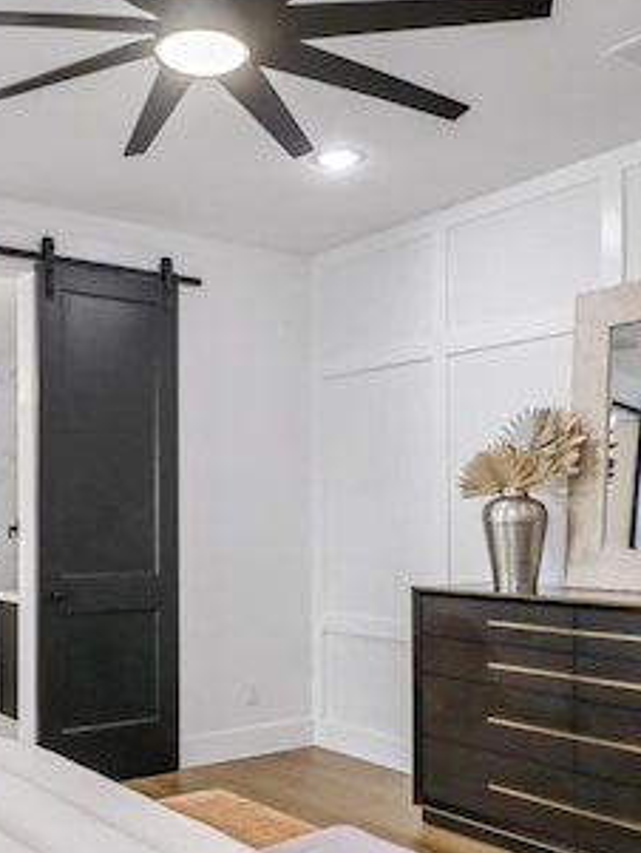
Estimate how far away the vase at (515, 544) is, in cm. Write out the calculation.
Edge pixels: (516, 494), (516, 594)
Real span ≈ 36.7 cm
Apparent span = 594 − 494 = 100 px
Focal length ≈ 990 px
Depth = focal length × real span ÷ apparent span = 990 × 36.7 ÷ 100 = 363.3 cm
